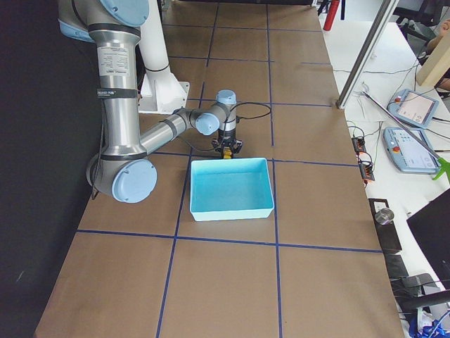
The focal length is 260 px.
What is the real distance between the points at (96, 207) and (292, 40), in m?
1.664
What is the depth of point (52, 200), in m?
1.027
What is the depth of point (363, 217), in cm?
107.2
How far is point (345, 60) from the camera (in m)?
1.887
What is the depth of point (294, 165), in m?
1.224
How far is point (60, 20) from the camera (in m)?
0.644
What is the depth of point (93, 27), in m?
0.567
